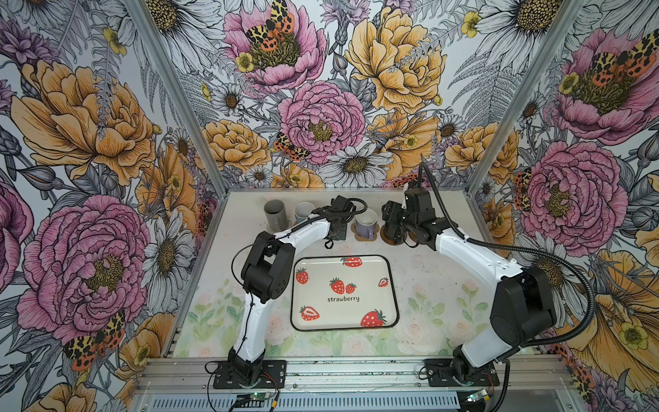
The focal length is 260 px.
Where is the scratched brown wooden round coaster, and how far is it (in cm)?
(382, 230), 107.5 cm
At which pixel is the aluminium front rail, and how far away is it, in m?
(551, 373), 0.771 m
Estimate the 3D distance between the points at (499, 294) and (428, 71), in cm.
75.8
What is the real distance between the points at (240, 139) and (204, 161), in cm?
18.7
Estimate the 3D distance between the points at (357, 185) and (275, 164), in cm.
40.5
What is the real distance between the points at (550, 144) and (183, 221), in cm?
127.8
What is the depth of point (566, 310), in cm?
77.1
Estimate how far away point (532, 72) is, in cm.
86.3
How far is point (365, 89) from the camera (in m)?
0.935
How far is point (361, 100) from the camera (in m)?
0.967
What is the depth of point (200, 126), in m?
1.030
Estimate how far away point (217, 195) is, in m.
1.256
